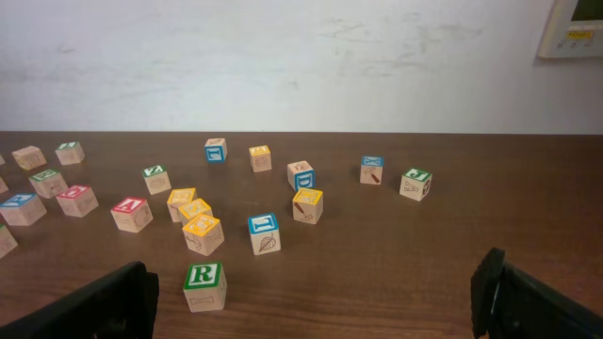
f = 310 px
To bring the tool in line with the block at (x=205, y=277), nudge it left.
Measured sideways from the fingers, the position of the cube at (x=130, y=212) is 8.1 inches to the left.
In the pointing direction, the distance still to close between the jaws and the cube at (x=130, y=212) is 9.4 inches.
The approach depth from the fingertips to the block at (x=205, y=277) is about 5.4 inches.
